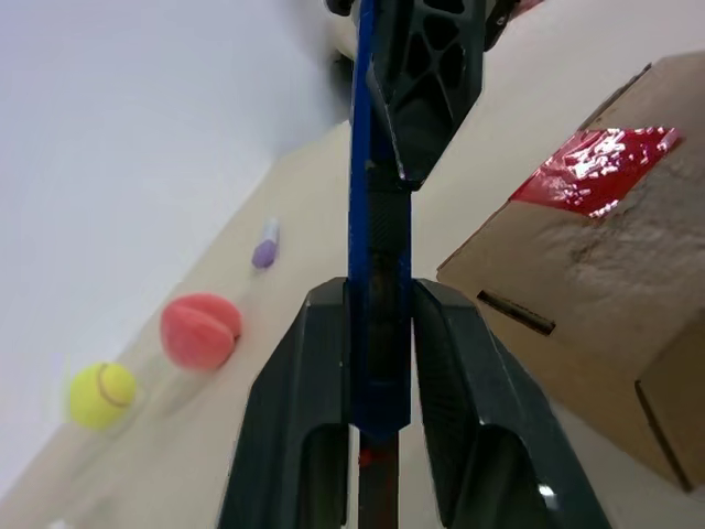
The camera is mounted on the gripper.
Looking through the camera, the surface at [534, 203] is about 6.7 inches away.
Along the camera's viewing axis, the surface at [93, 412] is 17.2 inches out.
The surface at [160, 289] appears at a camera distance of 27.5 inches.
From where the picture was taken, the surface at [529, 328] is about 5.3 inches away.
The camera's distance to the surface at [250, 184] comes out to 33.5 inches.
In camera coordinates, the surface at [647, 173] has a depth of 5.7 inches.
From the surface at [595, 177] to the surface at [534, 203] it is 0.9 inches.
